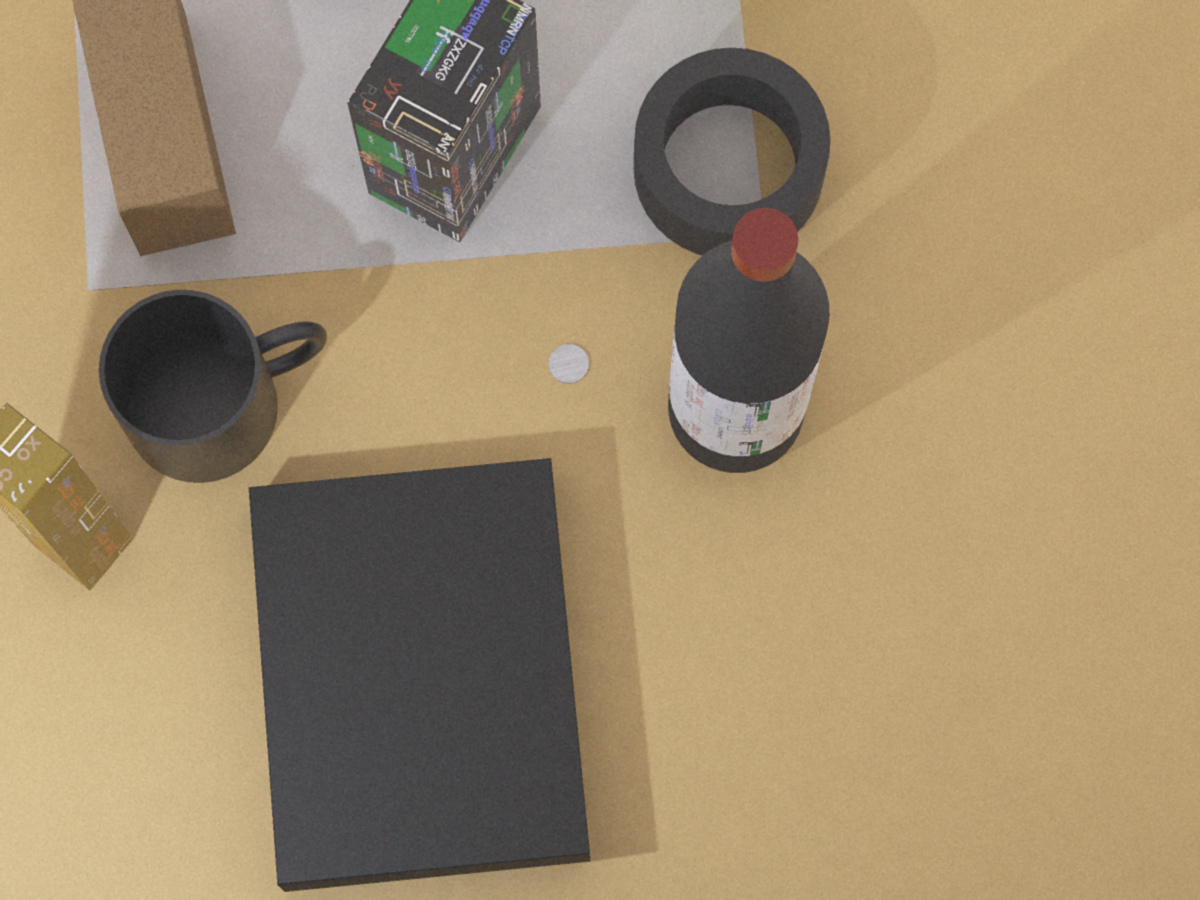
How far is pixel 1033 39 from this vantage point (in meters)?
1.70

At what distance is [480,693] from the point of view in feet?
5.14

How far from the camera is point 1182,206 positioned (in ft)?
5.49

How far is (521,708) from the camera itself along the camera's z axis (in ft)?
5.14

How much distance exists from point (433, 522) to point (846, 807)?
269mm

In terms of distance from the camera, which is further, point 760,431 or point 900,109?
point 900,109

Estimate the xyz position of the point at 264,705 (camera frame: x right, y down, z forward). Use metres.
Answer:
(-0.177, 0.135, 1.567)

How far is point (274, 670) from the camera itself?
5.155ft

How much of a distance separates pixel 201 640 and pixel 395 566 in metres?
0.12

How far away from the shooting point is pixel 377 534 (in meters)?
1.59

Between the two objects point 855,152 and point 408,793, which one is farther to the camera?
point 855,152

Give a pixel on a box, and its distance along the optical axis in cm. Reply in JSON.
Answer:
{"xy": [447, 107], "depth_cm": 153.1}

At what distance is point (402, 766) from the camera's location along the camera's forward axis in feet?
5.11

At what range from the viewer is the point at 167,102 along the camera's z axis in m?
1.60

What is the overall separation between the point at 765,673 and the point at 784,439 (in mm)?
128

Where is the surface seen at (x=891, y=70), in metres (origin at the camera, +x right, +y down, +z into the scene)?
(0.167, -0.217, 1.694)

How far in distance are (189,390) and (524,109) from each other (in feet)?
0.80
